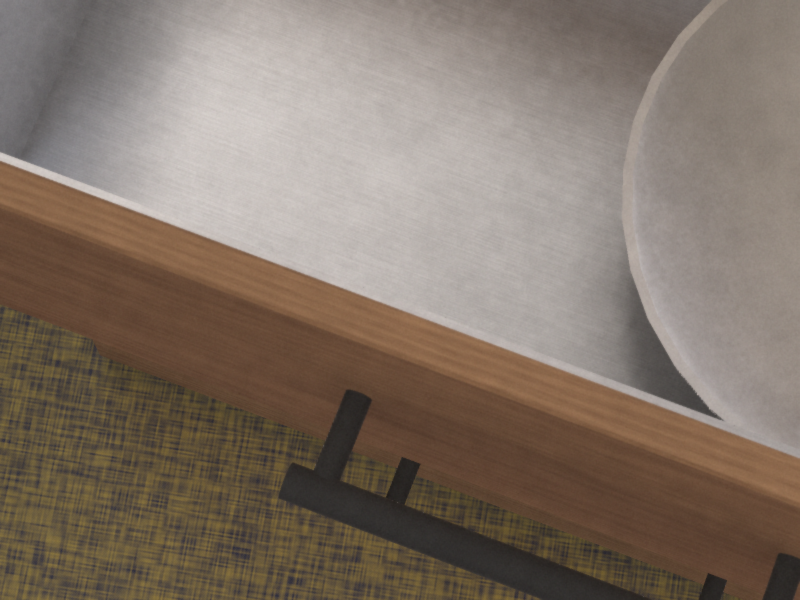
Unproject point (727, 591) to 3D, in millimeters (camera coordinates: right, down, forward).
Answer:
(135, 121, 944)

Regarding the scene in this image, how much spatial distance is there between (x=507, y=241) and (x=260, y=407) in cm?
26.2

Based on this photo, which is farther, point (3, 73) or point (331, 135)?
point (331, 135)

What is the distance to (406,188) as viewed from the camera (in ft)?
2.366

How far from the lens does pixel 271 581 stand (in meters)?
0.960

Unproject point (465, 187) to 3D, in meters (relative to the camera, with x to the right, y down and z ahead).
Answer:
(0.021, -0.036, 0.721)

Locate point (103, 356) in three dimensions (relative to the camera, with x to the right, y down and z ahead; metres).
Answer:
(-0.127, 0.024, 0.978)

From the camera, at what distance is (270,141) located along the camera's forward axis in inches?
28.57

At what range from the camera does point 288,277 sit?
589mm

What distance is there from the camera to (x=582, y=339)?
0.707 meters

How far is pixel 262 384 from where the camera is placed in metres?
0.677

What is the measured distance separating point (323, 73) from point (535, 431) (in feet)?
0.585

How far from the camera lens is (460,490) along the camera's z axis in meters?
0.957

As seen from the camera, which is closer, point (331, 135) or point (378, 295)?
point (378, 295)

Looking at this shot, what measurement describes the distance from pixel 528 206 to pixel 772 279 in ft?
0.260

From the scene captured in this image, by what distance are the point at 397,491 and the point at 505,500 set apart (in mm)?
64

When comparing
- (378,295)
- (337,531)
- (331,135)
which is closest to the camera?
(378,295)

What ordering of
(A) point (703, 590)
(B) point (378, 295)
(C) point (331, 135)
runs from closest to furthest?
(B) point (378, 295), (C) point (331, 135), (A) point (703, 590)

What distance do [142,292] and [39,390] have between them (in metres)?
0.371

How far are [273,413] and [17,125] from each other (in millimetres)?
273

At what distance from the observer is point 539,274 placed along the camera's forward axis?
28.07 inches

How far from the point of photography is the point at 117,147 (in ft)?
2.380

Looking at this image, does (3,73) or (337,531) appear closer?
(3,73)
